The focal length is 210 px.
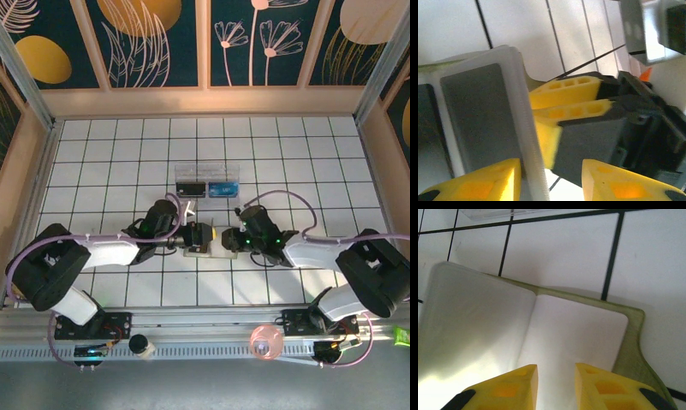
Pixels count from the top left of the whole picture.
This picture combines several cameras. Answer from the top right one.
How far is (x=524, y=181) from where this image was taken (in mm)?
89

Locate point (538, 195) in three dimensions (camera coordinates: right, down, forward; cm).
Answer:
(-0.6, 4.1, 9.1)

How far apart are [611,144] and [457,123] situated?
9.0 centimetres

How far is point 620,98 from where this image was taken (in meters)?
0.13

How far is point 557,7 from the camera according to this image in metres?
0.25

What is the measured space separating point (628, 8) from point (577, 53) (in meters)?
0.16

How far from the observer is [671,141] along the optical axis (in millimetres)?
115

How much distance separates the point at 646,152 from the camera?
0.417 feet

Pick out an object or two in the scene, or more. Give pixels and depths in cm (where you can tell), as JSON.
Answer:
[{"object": "card holder", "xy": [520, 124], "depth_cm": 9.3}, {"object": "dark grey panels", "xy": [475, 113]}]

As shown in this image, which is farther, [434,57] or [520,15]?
[520,15]

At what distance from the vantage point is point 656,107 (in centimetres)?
12.4

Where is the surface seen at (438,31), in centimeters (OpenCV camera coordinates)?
(-7.4, -4.5, 12.9)

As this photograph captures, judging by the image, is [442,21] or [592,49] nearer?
[442,21]

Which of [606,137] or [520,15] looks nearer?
[606,137]

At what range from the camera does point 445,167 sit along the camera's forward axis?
0.12m

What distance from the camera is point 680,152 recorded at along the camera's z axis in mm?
110

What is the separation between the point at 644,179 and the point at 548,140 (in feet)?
0.20

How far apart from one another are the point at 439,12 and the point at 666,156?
6.55 inches
